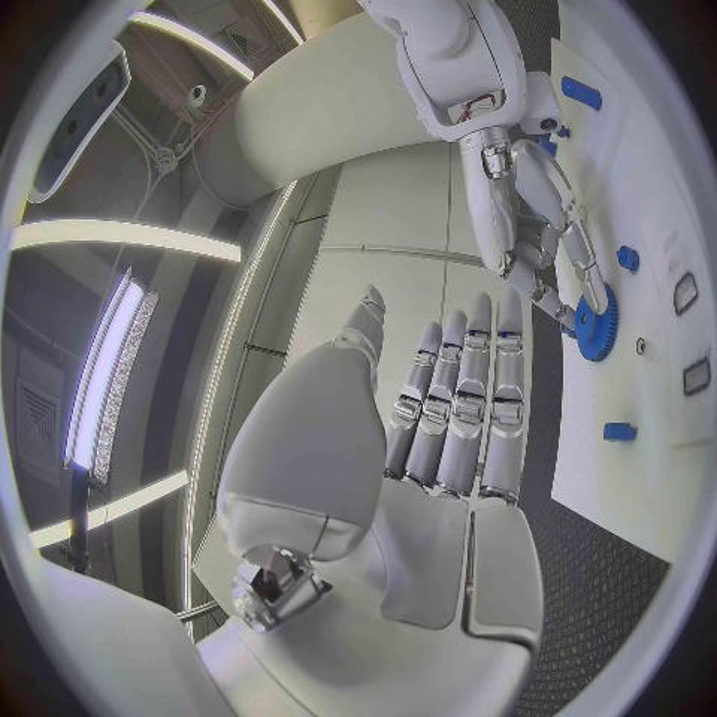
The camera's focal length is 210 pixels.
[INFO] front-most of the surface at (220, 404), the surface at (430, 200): the surface at (430, 200)
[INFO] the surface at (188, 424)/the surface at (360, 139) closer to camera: the surface at (360, 139)
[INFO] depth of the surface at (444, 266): 1000 mm
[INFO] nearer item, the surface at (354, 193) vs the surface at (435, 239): the surface at (435, 239)
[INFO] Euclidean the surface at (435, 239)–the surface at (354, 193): 695 mm
